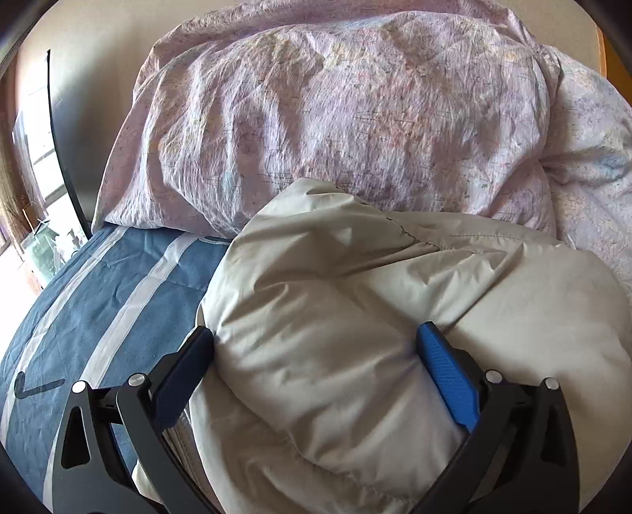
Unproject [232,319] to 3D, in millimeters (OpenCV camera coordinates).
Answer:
(-38, 28, 103)

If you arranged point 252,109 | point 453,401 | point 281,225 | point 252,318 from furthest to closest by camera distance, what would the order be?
point 252,109 > point 281,225 > point 252,318 > point 453,401

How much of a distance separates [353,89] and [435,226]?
0.398 ft

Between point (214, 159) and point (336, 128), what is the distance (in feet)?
0.356

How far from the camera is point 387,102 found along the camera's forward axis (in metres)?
0.151

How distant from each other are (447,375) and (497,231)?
12.7 centimetres

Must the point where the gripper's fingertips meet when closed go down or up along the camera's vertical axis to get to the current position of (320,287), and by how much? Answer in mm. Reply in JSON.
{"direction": "up", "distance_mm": 20}

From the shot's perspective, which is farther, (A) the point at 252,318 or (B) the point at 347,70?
(B) the point at 347,70

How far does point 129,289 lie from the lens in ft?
0.630

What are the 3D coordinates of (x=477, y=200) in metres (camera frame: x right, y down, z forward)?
(0.129, -0.045, 0.158)

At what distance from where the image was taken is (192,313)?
7.05 inches

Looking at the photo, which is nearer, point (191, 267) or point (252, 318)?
point (252, 318)

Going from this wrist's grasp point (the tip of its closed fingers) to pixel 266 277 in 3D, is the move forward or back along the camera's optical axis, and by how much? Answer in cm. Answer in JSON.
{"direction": "back", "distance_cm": 2.3}

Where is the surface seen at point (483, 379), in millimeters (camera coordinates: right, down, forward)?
(58, 42, 61)

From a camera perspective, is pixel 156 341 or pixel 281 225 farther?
pixel 156 341

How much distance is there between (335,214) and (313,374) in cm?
7.8

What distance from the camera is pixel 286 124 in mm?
175

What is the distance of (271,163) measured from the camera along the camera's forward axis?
18.6cm

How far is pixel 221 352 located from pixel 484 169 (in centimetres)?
22.0

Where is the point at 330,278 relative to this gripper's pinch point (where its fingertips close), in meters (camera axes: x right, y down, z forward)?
(0.008, -0.024, -0.006)

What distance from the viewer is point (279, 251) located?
0.376ft

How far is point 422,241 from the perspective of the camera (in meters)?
0.145

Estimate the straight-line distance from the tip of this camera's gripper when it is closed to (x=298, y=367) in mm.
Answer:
45

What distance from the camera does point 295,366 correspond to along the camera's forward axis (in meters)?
0.087

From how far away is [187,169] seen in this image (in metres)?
0.195

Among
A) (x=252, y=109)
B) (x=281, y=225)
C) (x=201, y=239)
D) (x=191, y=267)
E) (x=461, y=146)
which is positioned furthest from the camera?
(x=201, y=239)

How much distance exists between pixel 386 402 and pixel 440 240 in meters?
0.108
